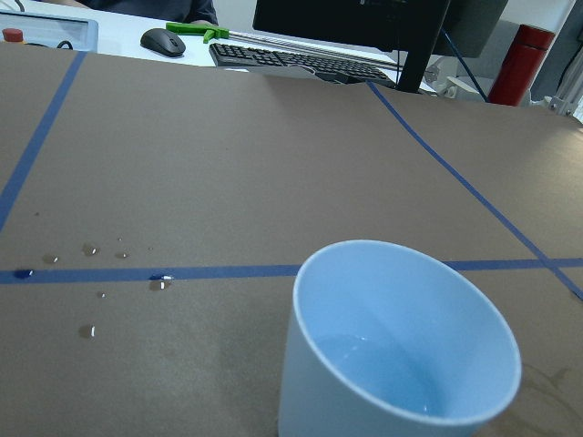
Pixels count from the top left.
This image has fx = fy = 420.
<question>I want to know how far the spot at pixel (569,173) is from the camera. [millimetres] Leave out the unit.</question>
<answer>519</answer>
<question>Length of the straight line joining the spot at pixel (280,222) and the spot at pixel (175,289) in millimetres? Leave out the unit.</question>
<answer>101</answer>
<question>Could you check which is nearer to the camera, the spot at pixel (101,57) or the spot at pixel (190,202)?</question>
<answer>spot at pixel (190,202)</answer>
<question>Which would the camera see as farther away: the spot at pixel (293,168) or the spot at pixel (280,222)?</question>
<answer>spot at pixel (293,168)</answer>
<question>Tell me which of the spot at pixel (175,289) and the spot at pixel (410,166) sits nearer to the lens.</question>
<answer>spot at pixel (175,289)</answer>
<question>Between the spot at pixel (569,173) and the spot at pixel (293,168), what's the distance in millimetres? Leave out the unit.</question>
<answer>368</answer>
